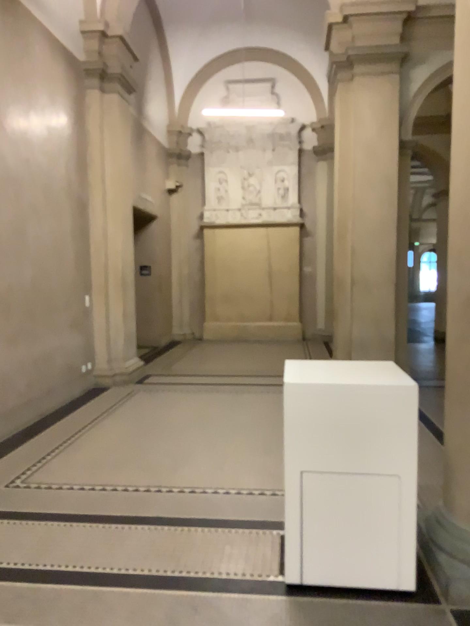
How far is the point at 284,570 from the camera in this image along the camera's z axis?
8.43ft

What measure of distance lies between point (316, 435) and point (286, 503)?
36cm

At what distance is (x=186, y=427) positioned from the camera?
16.1 feet

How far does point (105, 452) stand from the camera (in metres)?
4.28

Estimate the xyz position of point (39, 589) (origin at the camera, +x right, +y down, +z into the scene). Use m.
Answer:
(-0.93, 1.31, 2.44)

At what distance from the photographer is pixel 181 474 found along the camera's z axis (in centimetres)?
381

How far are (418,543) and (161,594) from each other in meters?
1.29

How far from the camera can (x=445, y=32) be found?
263 centimetres

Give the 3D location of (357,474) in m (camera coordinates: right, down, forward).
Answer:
(0.56, 0.75, 2.38)

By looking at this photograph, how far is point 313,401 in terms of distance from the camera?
93.3 inches

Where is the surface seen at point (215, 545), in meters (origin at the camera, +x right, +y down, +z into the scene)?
(-0.11, 1.28, 2.83)

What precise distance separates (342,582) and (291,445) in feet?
2.28

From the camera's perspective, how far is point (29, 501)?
3398 mm

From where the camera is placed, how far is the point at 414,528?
238 centimetres

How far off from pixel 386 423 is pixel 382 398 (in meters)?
0.12

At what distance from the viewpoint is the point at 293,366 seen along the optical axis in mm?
2613
